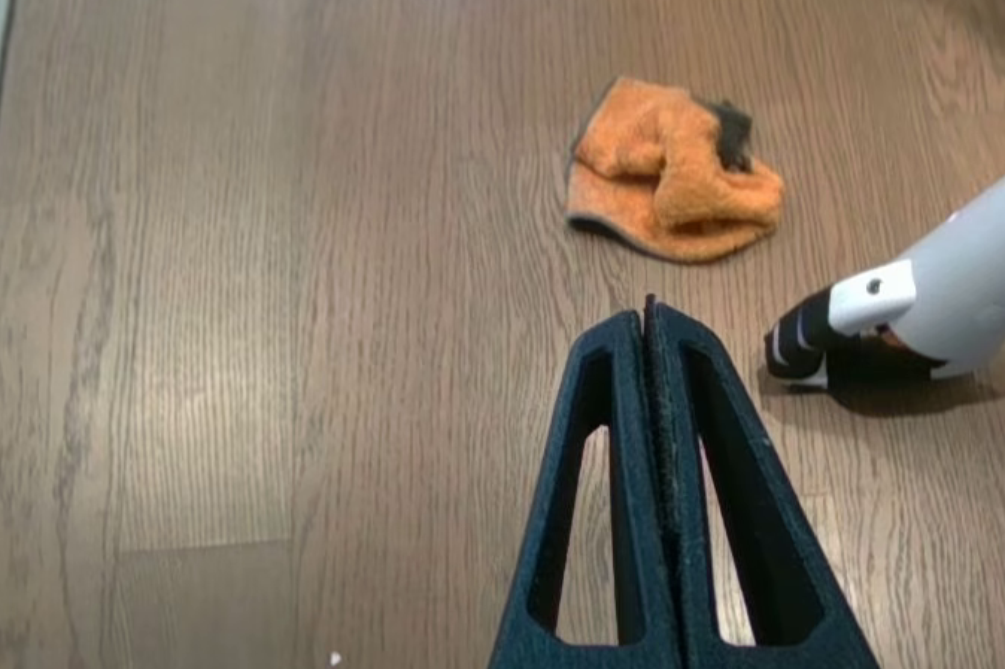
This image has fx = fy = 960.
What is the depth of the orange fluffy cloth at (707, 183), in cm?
74.9
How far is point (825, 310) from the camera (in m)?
0.598
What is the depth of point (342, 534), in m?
0.672
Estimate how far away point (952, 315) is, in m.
0.557
